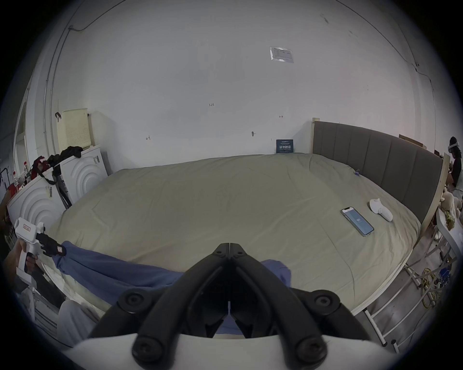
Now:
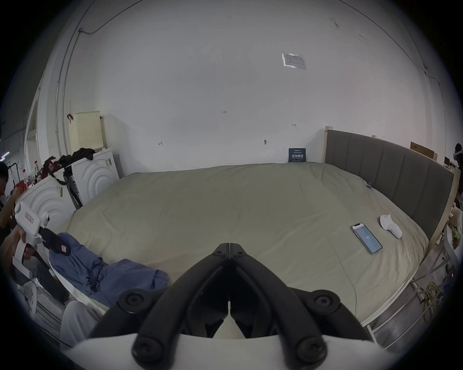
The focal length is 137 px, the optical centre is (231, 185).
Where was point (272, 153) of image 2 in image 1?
[259, 145]
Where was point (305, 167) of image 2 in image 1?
[292, 157]
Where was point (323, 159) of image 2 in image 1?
[310, 149]
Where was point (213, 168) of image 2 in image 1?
[201, 161]
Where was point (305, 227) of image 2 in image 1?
[295, 212]
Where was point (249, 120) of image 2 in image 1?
[237, 112]
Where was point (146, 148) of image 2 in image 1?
[134, 144]
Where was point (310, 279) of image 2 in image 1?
[304, 261]
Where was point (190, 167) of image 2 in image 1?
[178, 161]
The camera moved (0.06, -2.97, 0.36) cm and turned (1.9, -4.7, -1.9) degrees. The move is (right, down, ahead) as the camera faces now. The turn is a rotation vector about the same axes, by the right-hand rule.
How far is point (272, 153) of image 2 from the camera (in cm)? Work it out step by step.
In image 1: (259, 145)
Lens distortion: small
Without the rotation = (259, 145) rotated by (-1.9, 4.7, 1.9) degrees = (272, 150)
Shift in y = 150 - 153 = -3 px, too small to triangulate
Estimated depth ≈ 115.8 cm
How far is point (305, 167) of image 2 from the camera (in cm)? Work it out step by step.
In image 1: (292, 157)
Lens distortion: too large to triangulate
Estimated depth ≈ 93.5 cm
